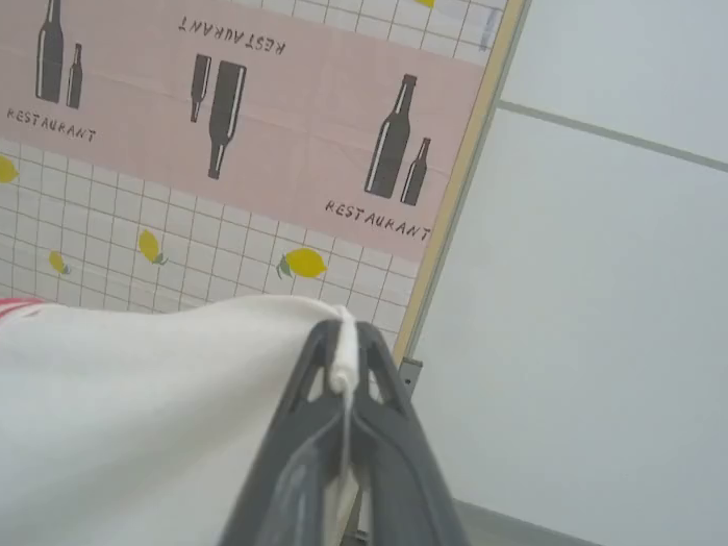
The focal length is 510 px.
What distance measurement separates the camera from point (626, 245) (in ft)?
3.159

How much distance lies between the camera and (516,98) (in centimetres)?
92.1

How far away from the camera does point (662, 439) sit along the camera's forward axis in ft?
3.425

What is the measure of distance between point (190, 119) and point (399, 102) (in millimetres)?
338

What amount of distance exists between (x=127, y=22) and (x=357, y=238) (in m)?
0.503

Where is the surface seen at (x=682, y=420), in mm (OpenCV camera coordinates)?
(623, 290, 1029)

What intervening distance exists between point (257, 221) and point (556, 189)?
1.766ft

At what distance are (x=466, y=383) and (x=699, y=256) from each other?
0.481m

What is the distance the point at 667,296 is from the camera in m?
0.976

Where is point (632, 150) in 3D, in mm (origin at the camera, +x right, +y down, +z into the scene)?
(465, -211, 922)

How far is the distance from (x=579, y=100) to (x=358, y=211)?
0.432m

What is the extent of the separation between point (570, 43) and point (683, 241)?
40.2 centimetres

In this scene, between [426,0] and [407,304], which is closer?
[426,0]

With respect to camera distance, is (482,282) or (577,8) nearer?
(577,8)

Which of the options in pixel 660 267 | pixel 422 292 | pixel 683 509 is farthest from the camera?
pixel 683 509

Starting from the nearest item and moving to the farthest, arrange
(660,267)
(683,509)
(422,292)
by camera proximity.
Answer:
(422,292) → (660,267) → (683,509)

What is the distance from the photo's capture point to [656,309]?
0.984 meters

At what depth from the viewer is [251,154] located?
0.828 meters

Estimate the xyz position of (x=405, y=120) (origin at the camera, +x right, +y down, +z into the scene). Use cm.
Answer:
(6.3, -23.0, 79.0)

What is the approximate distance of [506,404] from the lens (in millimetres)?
1070

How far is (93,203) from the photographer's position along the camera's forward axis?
0.884 m

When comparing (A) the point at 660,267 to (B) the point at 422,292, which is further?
(A) the point at 660,267

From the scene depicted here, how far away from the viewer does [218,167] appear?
84.0cm
